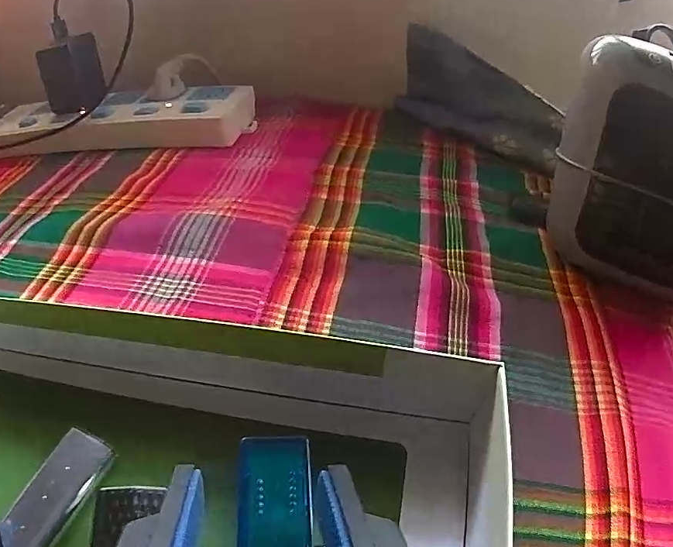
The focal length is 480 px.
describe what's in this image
A gripper reaches into an open box around a translucent blue case, with a power strip and a grey device on the plaid cloth behind it.
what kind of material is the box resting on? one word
Cloth
What's the as-the-crow-flies distance from the translucent blue rectangular case at (275, 523) to the spot at (358, 344) (centimeters)? No need to be exact. Answer in a sentence.
The straight-line distance between the translucent blue rectangular case at (275, 523) and the spot at (358, 344) is 6 centimetres.
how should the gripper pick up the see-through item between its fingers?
Gently, by its sides
